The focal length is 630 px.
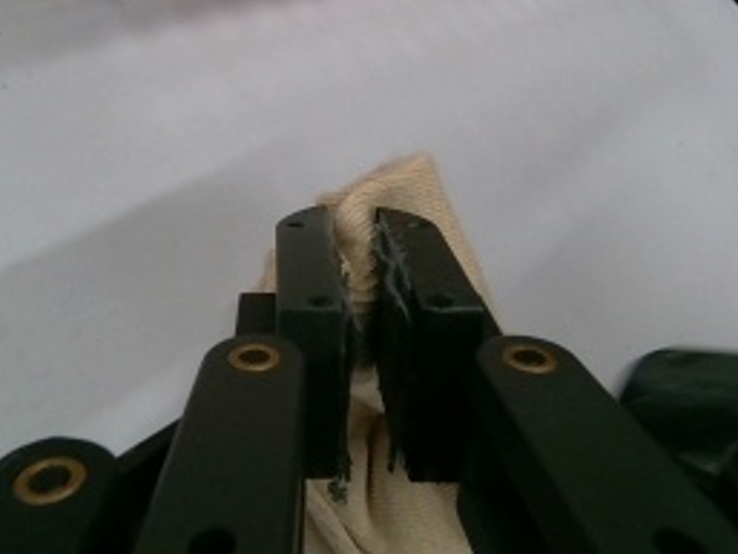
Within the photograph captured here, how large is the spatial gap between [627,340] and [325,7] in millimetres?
139

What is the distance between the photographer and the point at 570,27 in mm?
261

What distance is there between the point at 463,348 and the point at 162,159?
91mm

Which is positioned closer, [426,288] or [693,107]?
[426,288]

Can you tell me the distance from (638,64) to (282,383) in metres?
0.264

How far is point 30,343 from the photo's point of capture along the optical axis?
4.39 inches

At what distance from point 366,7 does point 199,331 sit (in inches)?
4.95

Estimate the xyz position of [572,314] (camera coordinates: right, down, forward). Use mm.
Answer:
(60, 11, 195)

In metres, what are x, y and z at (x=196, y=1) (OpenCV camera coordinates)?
(-0.047, -0.076, 0.164)

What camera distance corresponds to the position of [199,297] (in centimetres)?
13.3

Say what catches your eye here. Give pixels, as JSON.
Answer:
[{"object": "sock", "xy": [426, 188]}]

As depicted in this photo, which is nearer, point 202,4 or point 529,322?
point 202,4

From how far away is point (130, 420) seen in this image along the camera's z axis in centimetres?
11.7

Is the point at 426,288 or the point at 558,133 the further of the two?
the point at 558,133

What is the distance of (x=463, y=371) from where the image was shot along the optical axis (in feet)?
0.271

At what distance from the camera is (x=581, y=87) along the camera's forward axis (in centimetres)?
24.8

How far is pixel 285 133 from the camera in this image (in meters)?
0.163

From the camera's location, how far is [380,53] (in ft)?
0.640
